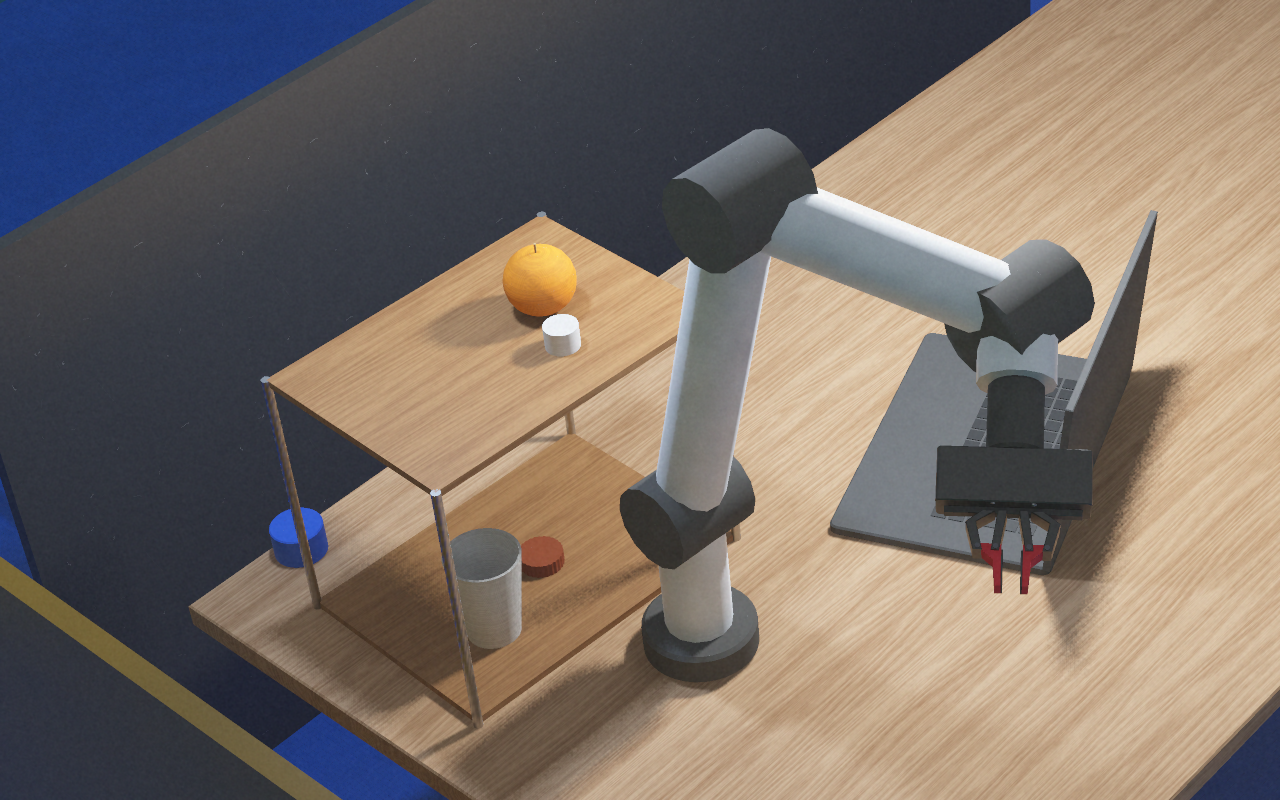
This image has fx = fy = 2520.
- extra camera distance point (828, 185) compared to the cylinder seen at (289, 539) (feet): 1.6
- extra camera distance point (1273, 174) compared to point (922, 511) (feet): 1.5
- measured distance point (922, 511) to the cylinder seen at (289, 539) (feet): 2.2
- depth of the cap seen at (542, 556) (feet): 8.7
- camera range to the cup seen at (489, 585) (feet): 8.2
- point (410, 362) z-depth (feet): 8.1
